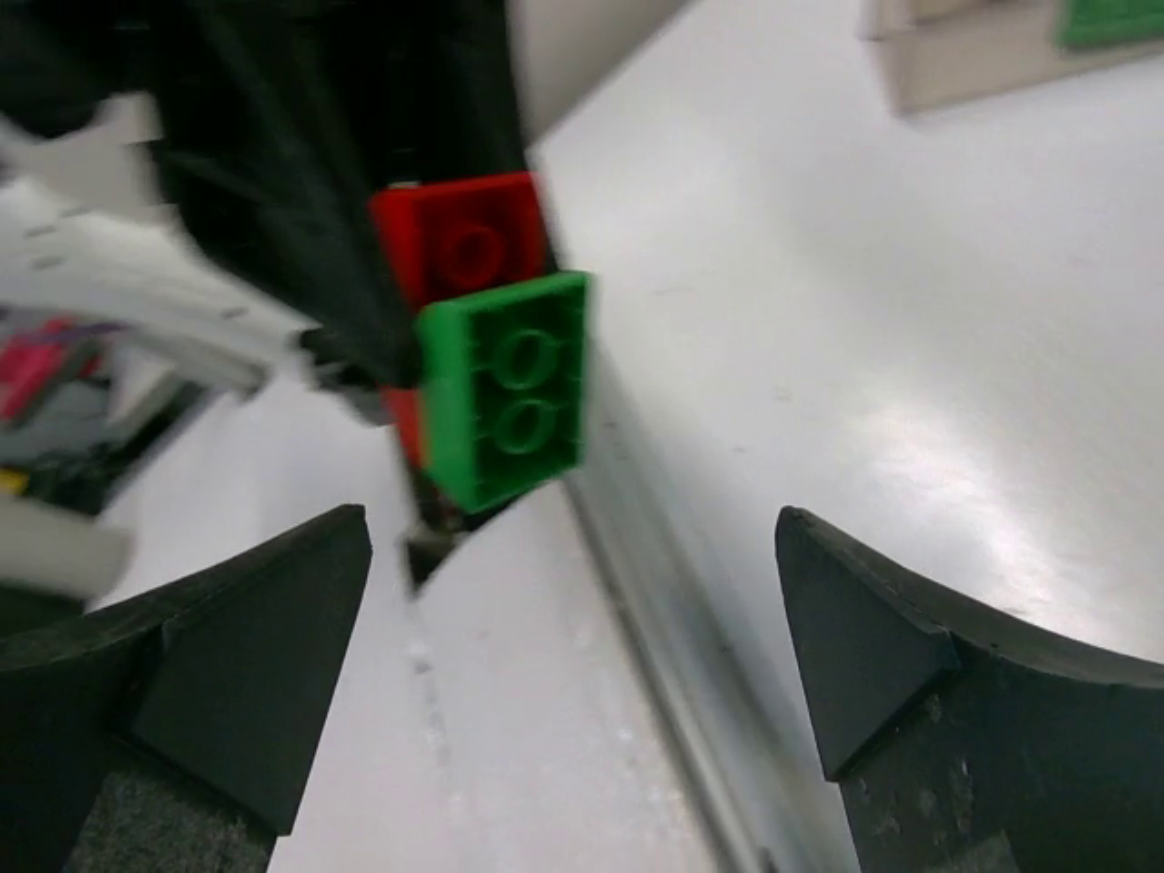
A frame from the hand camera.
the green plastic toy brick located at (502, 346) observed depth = 0.13 m.
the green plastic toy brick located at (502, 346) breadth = 0.03 m.
